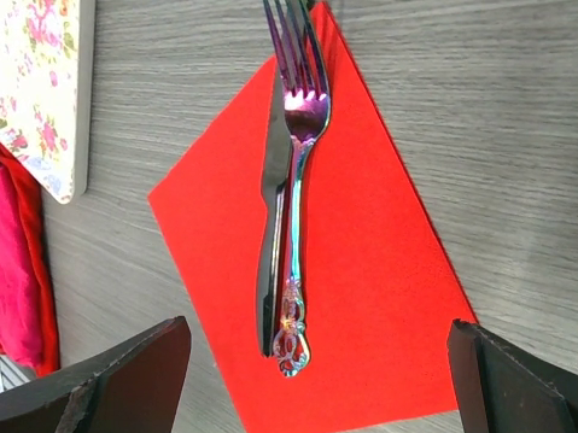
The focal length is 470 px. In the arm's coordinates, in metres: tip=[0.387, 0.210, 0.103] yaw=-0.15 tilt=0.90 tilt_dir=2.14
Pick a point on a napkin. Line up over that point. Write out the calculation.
Napkin: at (383, 292)
Going straight down, the gripper lands at: (443, 279)
Error right in the image ~ -0.031 m
Error up in the image ~ -0.013 m
Image right, in the arm's axes = (cos(yaw), sin(yaw)) = (cos(-0.15), sin(-0.15)) = (0.989, -0.149)
Image up, in the arm's axes = (-sin(yaw), cos(yaw)) = (0.149, 0.989)
Move = error right * image right + error up * image up = -0.031 * (0.989, -0.149) + (-0.013) * (0.149, 0.989) = (-0.033, -0.008) m
New position = tip + move = (0.387, 0.210) + (-0.033, -0.008) = (0.354, 0.202) m
Distance to move = sqrt((-0.033)**2 + (-0.008)**2) = 0.034 m
Lined up before the move (within 0.02 m)? 0.034 >= 0.02, so no
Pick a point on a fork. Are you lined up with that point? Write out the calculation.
Fork: at (305, 82)
Going straight down, the gripper lands at: (443, 279)
Error right in the image ~ -0.071 m
Error up in the image ~ 0.087 m
Image right, in the arm's axes = (cos(yaw), sin(yaw)) = (cos(-0.15), sin(-0.15)) = (0.989, -0.149)
Image up, in the arm's axes = (-sin(yaw), cos(yaw)) = (0.149, 0.989)
Move = error right * image right + error up * image up = -0.071 * (0.989, -0.149) + 0.087 * (0.149, 0.989) = (-0.057, 0.097) m
New position = tip + move = (0.387, 0.210) + (-0.057, 0.097) = (0.330, 0.307) m
Distance to move = sqrt((-0.057)**2 + 0.097**2) = 0.113 m
Lined up (within 0.02 m)? 0.113 >= 0.02, so no
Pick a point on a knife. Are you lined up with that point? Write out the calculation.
Knife: at (275, 171)
Going straight down, the gripper lands at: (443, 279)
Error right in the image ~ -0.099 m
Error up in the image ~ 0.045 m
Image right, in the arm's axes = (cos(yaw), sin(yaw)) = (cos(-0.15), sin(-0.15)) = (0.989, -0.149)
Image up, in the arm's axes = (-sin(yaw), cos(yaw)) = (0.149, 0.989)
Move = error right * image right + error up * image up = -0.099 * (0.989, -0.149) + 0.045 * (0.149, 0.989) = (-0.091, 0.059) m
New position = tip + move = (0.387, 0.210) + (-0.091, 0.059) = (0.296, 0.269) m
Distance to move = sqrt((-0.091)**2 + 0.059**2) = 0.108 m
Lined up (within 0.02 m)? 0.108 >= 0.02, so no
